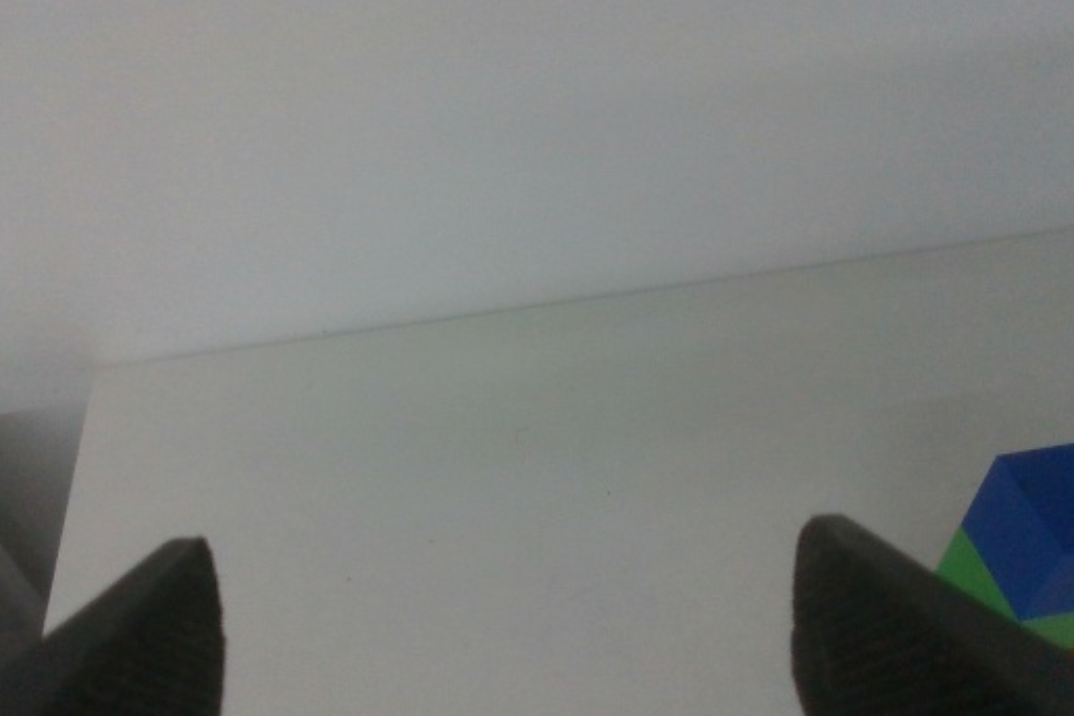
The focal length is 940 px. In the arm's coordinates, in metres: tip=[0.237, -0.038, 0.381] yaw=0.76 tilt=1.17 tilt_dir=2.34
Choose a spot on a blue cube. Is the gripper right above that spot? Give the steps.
Blue cube: at (1064, 527)
Going straight down, the gripper lands: below the image
Gap right in the image: about 0.219 m
Gap up in the image: about 0.158 m
Image right, in the arm's axes = (cos(yaw), sin(yaw)) = (cos(0.76), sin(0.76)) = (0.725, 0.689)
Image up, in the arm's axes = (-sin(yaw), cos(yaw)) = (-0.689, 0.725)
Move = gap right * image right + gap up * image up = 0.219 * (0.725, 0.689) + 0.158 * (-0.689, 0.725) = (0.050, 0.265) m
Target = tip + move = (0.237, -0.038) + (0.050, 0.265) = (0.287, 0.227) m
Distance to move = sqrt(0.050^2 + 0.265^2) = 0.270 m
Lined up (within 0.02 m)? 0.270 >= 0.02, so no
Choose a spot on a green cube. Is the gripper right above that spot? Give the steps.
Green cube: at (966, 569)
Going straight down, the gripper lands: below the image
Gap right in the image: about 0.207 m
Gap up in the image: about 0.180 m
Image right, in the arm's axes = (cos(yaw), sin(yaw)) = (cos(0.76), sin(0.76)) = (0.725, 0.689)
Image up, in the arm's axes = (-sin(yaw), cos(yaw)) = (-0.689, 0.725)
Move = gap right * image right + gap up * image up = 0.207 * (0.725, 0.689) + 0.180 * (-0.689, 0.725) = (0.026, 0.273) m
Target = tip + move = (0.237, -0.038) + (0.026, 0.273) = (0.263, 0.235) m
Distance to move = sqrt(0.026^2 + 0.273^2) = 0.274 m
Lined up (within 0.02 m)? 0.274 >= 0.02, so no
